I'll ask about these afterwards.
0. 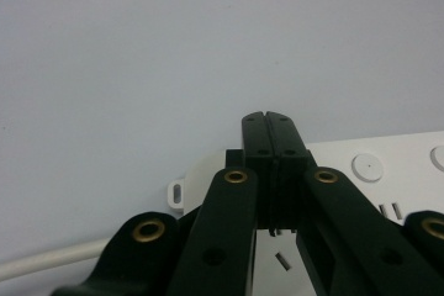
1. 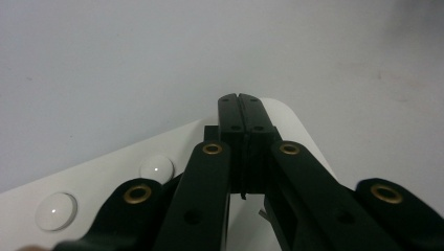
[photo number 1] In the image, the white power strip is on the left.
